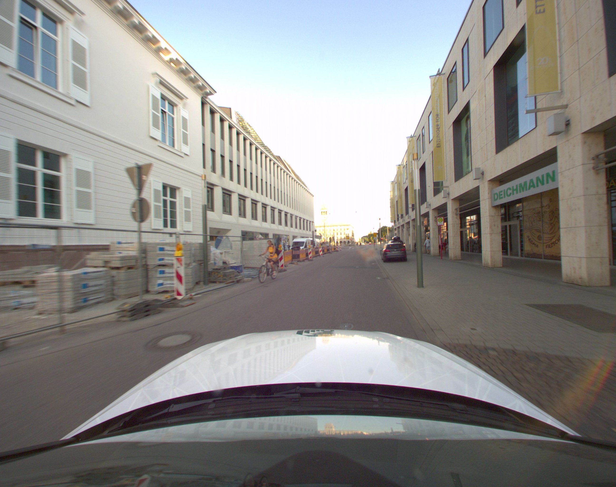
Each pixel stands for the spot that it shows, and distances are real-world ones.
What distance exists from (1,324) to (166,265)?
12.5ft

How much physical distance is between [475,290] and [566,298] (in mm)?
1808

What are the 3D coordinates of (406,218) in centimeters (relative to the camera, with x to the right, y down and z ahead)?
(1419, -345, 3460)

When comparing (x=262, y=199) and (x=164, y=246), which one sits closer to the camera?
(x=164, y=246)

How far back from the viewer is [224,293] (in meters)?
7.42

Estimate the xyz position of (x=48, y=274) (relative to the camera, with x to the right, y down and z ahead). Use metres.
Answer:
(-7.06, 0.86, 6.15)

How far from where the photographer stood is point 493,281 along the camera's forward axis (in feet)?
25.9

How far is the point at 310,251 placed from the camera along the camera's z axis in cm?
2263

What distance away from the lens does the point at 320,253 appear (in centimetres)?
3111

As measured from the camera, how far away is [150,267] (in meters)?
7.63

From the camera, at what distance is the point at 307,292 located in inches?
287

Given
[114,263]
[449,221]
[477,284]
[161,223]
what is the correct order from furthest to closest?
[449,221] → [161,223] → [477,284] → [114,263]

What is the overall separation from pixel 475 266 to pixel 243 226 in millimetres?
19078

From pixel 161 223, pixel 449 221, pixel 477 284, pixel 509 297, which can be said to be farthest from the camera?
pixel 449 221

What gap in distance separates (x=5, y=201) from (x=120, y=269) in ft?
15.1

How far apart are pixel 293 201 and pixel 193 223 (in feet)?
82.1

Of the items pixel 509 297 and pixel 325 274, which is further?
pixel 325 274

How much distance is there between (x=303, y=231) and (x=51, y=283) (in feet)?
129

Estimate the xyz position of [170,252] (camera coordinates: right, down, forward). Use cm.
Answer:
(-481, 36, 784)

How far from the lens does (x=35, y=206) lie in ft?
27.1

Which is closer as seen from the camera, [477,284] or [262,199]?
[477,284]

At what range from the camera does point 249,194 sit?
2431 centimetres

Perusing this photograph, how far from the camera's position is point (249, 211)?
24284 millimetres
